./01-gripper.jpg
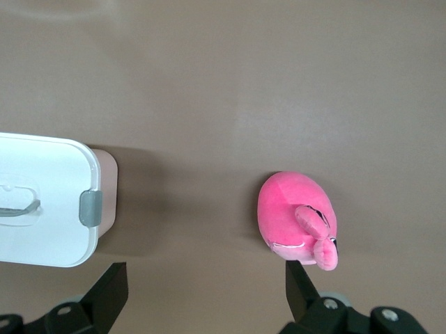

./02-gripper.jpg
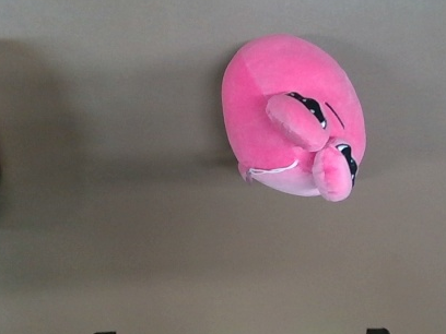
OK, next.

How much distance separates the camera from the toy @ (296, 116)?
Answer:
34.5 centimetres
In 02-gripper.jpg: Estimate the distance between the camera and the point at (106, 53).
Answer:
54.6 centimetres
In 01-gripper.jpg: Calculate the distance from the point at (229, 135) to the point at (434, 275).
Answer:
56.4 centimetres
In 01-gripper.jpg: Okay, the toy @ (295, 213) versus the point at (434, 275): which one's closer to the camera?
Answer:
the toy @ (295, 213)
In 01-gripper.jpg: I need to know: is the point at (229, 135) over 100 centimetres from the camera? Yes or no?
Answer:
no
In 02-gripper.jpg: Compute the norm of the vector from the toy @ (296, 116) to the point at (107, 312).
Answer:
50.0 centimetres
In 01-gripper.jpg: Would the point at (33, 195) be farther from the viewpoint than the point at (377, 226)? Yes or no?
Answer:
no
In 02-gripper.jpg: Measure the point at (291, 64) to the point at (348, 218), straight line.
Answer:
26.8 centimetres
